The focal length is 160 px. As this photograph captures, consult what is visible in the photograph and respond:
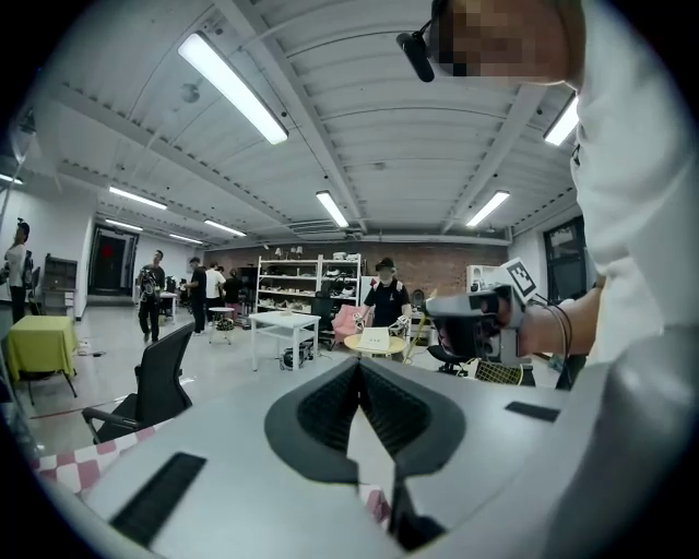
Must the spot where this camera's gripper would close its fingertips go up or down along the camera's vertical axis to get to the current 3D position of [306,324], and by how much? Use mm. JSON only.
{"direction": "down", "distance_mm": 515}

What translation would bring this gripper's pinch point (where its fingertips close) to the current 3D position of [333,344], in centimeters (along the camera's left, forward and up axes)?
(38.3, 315.5, -130.3)

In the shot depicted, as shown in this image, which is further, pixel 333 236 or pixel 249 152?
pixel 333 236

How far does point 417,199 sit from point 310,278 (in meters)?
2.910

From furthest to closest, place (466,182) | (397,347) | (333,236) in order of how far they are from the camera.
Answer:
(333,236)
(466,182)
(397,347)

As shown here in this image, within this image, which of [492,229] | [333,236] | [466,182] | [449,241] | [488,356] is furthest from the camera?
[333,236]

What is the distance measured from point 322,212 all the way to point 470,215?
327.9 cm

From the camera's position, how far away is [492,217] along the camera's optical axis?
2.866 meters

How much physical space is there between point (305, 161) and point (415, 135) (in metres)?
1.466

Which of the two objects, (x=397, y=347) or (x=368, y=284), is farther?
(x=368, y=284)

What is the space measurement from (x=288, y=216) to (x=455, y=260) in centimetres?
432.6

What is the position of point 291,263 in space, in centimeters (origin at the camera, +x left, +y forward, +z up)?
(165.7, 433.7, 42.0)

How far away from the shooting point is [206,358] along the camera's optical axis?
1.918 metres

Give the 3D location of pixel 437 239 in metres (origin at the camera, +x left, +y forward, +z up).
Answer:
(-2.049, 3.646, 0.946)

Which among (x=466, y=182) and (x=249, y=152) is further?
(x=466, y=182)

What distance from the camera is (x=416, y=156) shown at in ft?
5.766

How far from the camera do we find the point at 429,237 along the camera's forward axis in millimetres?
3653

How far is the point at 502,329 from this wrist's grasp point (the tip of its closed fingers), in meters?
0.236

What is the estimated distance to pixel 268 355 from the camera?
2479 mm

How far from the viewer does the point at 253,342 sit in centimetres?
194.0

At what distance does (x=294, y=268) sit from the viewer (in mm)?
4424

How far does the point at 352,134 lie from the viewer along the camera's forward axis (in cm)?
151.2

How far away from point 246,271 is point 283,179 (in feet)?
12.072

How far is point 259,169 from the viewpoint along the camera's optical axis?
2.064 metres

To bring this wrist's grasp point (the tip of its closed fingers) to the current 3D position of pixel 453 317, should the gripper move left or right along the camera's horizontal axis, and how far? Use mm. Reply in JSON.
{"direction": "right", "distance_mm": 138}

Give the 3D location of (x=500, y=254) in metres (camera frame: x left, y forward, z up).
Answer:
(-3.883, 3.426, 0.630)

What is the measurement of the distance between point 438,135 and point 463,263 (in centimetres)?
317.6
